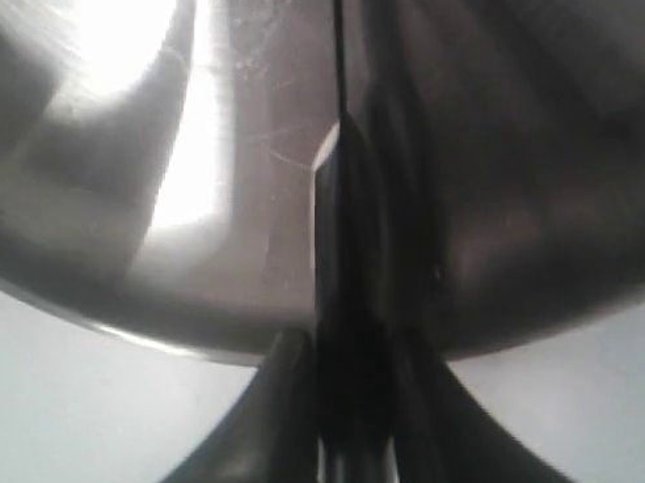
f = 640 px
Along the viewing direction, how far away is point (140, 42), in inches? approx. 5.6 inches
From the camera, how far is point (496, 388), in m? approx. 0.158 metres
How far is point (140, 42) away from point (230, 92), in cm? approx. 2.2 centimetres
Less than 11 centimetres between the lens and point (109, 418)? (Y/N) N
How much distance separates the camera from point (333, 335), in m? approx. 0.106 metres
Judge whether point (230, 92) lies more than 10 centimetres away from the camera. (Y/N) Y
